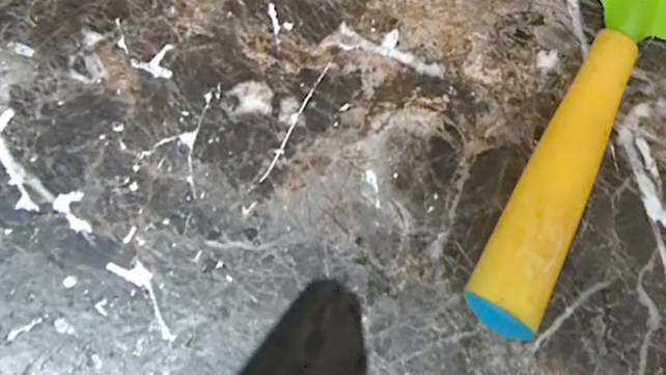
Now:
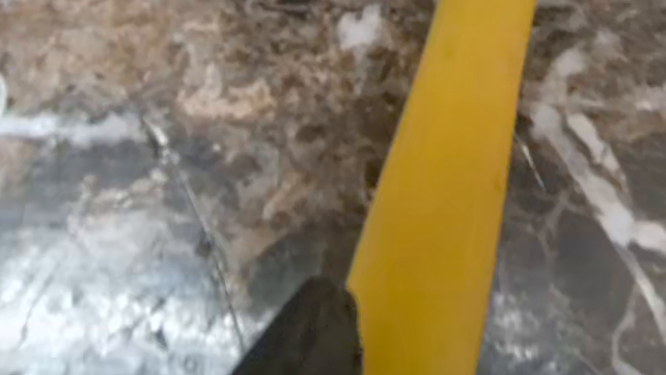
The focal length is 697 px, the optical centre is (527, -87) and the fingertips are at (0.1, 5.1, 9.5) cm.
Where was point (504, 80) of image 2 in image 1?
[608, 107]
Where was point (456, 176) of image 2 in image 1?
[577, 150]
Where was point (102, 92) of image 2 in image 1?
[433, 52]
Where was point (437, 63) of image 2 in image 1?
[577, 88]
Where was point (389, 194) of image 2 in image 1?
[543, 147]
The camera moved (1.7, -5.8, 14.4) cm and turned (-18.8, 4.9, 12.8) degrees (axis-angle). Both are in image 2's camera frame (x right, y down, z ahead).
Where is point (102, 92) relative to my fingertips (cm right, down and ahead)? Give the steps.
In image 1: (433, 52)
Lens distortion: small
Without the rotation = (433, 52) rotated by (18.8, -4.9, -12.8) degrees = (381, -153)
Parallax in x = 381 - 102 = 279 px
Pixels from centre = 381 - 527 = -146 px
Depth = (focal length * move right - pixels from centre * move ahead) / parallax = (697 * 1.7 - (-146) * 14.4) / 279 = (1184.9 - (-2102.4)) / 279 = 3287.3 / 279 = 11.8 cm
Right of the camera ≈ -7.2 cm
Down from the camera ≈ 2.8 cm
Offset = (right, down, depth) - fingertips = (-7.2, 2.8, 11.8) - (0.1, 5.1, 9.5) = (-7.3, -2.3, 2.3) cm
Between the fingers? no
